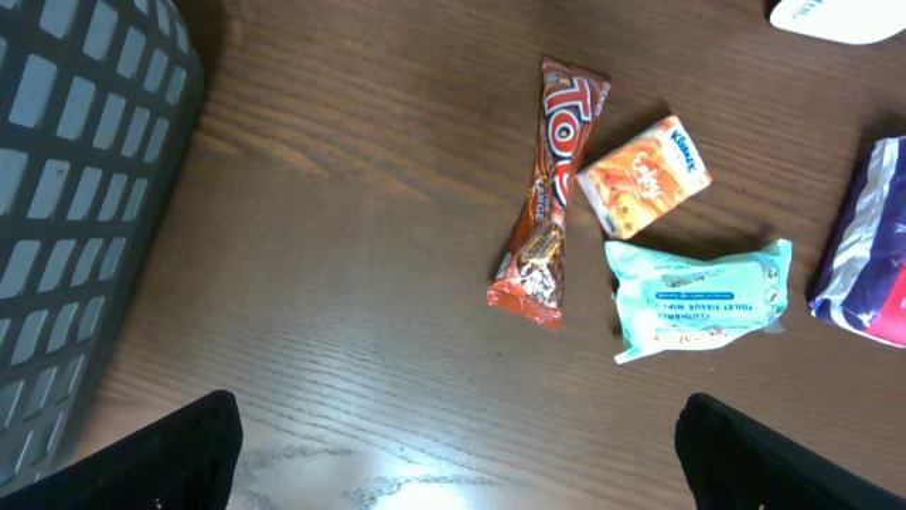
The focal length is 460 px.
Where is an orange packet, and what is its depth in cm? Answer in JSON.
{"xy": [637, 183], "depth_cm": 29.7}
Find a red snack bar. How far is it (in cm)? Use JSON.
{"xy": [527, 288], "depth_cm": 30.0}
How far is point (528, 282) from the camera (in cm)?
29.9
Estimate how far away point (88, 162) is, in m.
0.214
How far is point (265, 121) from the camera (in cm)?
31.6
